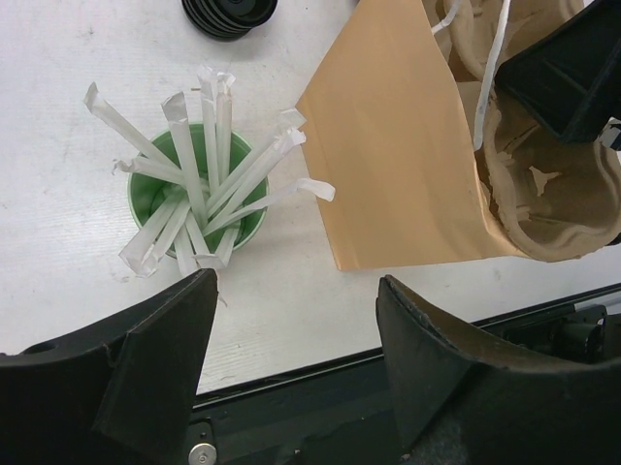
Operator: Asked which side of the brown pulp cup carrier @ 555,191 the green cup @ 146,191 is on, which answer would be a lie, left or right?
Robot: right
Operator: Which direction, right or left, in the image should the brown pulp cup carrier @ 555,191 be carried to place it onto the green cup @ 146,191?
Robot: left
